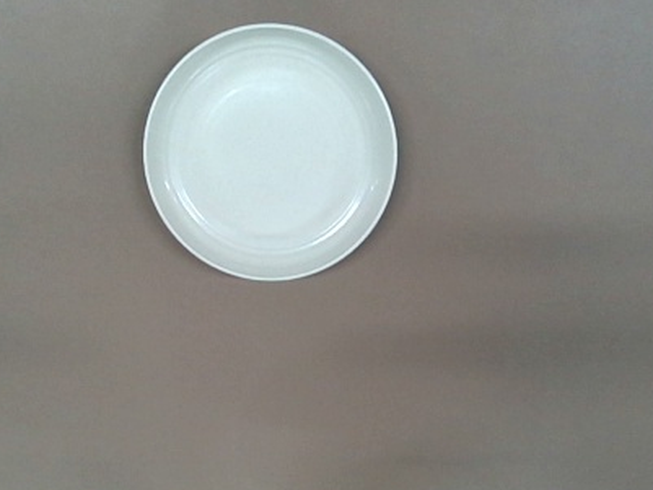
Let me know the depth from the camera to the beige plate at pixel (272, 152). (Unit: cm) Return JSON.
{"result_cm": 51.8}

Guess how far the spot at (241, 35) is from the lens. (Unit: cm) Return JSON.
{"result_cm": 47.9}

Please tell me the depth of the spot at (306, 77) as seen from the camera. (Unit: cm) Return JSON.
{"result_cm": 50.3}

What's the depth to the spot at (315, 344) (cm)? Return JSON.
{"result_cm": 56.7}

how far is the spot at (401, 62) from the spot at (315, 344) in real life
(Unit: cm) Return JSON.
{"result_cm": 24.8}

